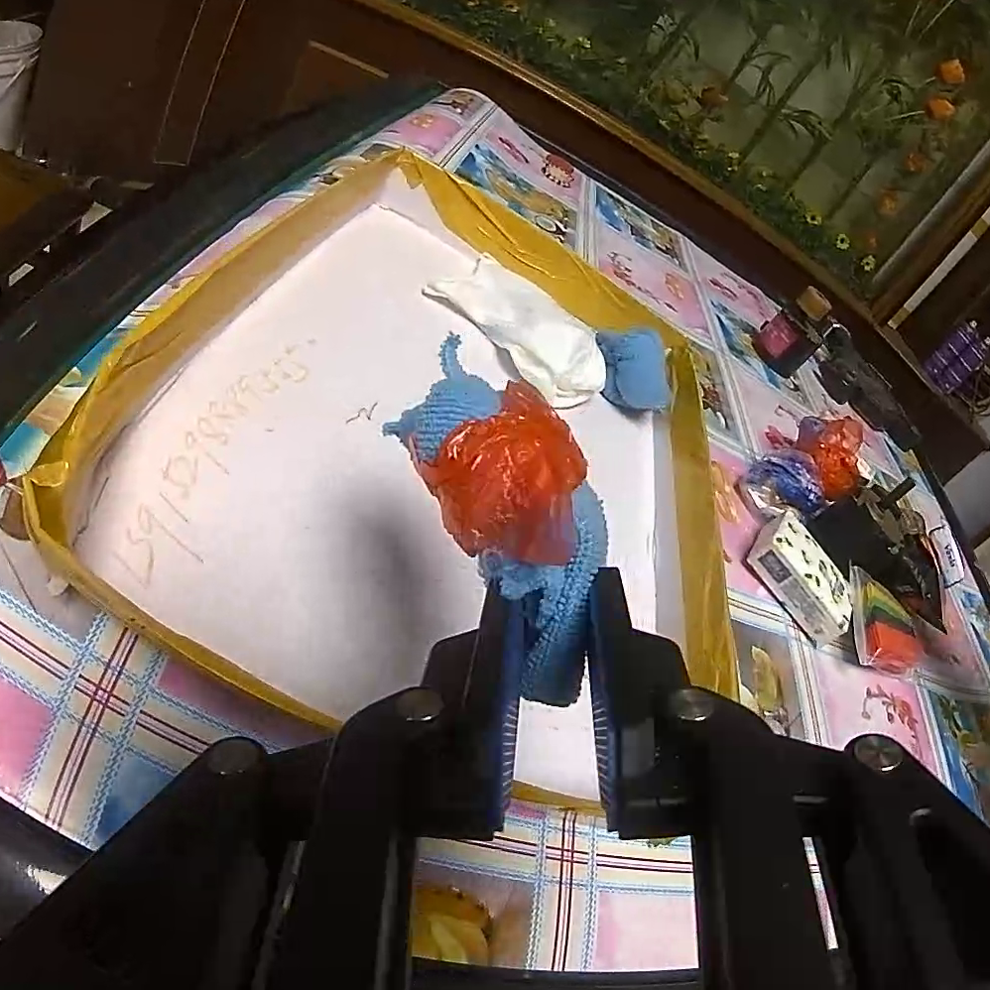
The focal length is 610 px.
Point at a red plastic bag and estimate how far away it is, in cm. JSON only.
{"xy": [502, 478], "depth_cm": 11.7}
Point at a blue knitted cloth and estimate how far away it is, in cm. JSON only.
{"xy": [557, 590], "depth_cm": 11.3}
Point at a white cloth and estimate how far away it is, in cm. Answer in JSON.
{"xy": [552, 348], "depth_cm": 31.7}
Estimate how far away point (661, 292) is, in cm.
56.4
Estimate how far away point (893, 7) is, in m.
1.067
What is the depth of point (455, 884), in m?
0.139
